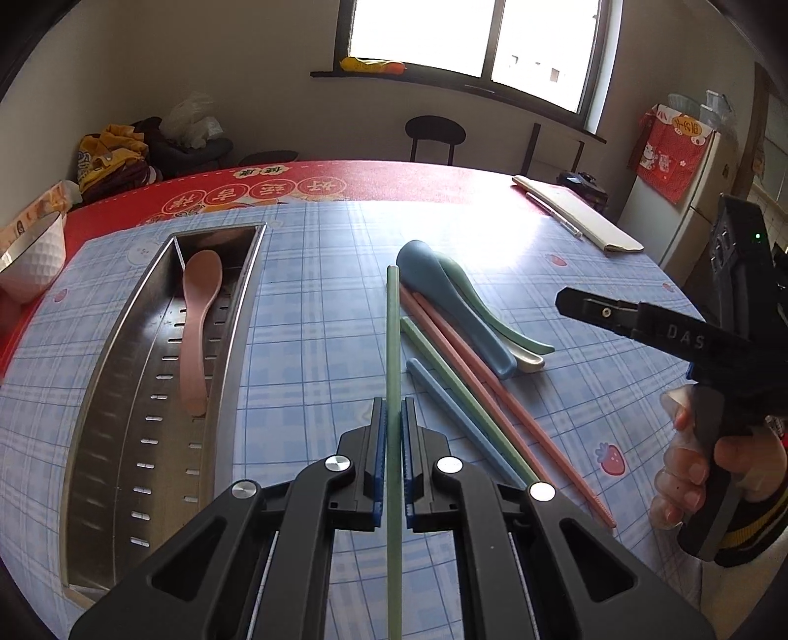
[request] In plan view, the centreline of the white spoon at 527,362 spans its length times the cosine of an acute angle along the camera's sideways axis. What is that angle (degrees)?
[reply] 70°
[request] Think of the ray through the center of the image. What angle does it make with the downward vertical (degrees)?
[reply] 46°
